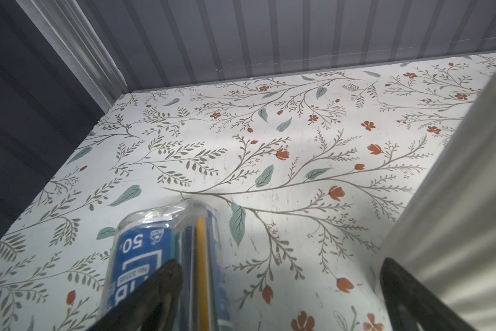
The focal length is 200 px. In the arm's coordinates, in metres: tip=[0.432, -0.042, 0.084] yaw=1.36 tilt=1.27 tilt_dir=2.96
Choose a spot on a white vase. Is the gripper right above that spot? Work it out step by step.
White vase: pixel (491, 175)
Where the gripper would land: (287, 304)
Offset right in the picture: about 0.065 m
Offset up in the picture: about 0.004 m
Picture right, in the arm's axes = (cos(yaw), sin(yaw)) = (cos(1.36), sin(1.36)) = (0.209, 0.978)
Picture up, in the arm's axes = (-sin(yaw), cos(yaw)) = (-0.978, 0.209)
Move = offset right * picture right + offset up * picture up = 0.065 * (0.209, 0.978) + 0.004 * (-0.978, 0.209) = (0.010, 0.064) m
New position = tip + move = (0.432, -0.042) + (0.010, 0.064) = (0.442, 0.022) m
Length of the move = sqrt(0.010^2 + 0.064^2) = 0.065 m
Lined up (within 0.02 m)? 0.065 >= 0.02, so no
